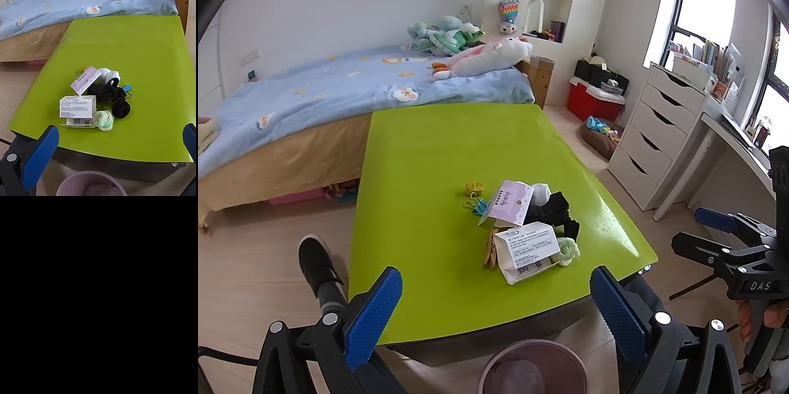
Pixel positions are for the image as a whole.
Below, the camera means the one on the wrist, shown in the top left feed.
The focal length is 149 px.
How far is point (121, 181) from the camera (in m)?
0.512
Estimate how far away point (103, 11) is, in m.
0.646
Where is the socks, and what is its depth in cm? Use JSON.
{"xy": [110, 95], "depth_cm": 27.1}
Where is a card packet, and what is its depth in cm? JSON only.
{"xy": [85, 79], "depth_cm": 30.2}
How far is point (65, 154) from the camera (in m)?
0.297
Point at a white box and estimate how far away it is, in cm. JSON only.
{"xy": [77, 110], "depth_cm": 25.8}
